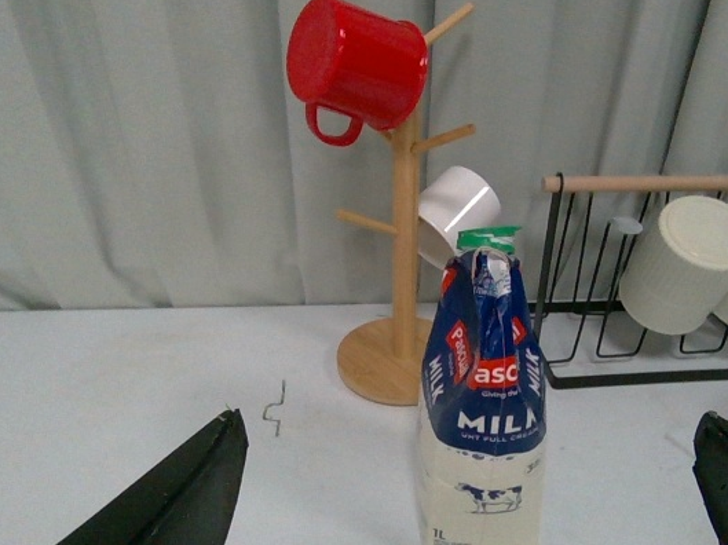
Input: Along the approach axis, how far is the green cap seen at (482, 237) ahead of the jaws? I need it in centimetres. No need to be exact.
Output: Approx. 18 cm.
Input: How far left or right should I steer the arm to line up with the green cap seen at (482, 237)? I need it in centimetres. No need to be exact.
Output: Looks like 3 cm right.
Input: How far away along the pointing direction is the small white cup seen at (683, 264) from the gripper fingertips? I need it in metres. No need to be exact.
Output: Approximately 0.29 m.
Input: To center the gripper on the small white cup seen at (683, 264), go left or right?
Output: The answer is right.
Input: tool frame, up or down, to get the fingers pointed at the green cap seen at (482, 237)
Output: It's down in the gripper's frame.
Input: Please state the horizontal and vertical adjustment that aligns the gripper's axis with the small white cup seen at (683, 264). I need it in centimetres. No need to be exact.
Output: Shift 20 cm right and 11 cm down.
